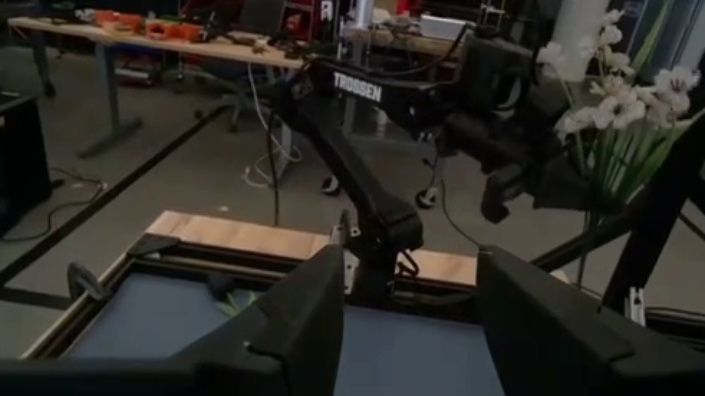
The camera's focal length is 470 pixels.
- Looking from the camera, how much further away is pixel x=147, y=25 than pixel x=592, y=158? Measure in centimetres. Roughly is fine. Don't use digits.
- Two hundred thirty-two centimetres
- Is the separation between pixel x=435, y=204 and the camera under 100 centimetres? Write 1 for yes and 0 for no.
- 0
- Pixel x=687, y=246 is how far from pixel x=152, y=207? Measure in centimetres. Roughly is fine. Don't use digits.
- Three hundred twenty-five centimetres
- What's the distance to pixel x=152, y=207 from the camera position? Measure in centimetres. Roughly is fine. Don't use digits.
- Two hundred fifty-two centimetres
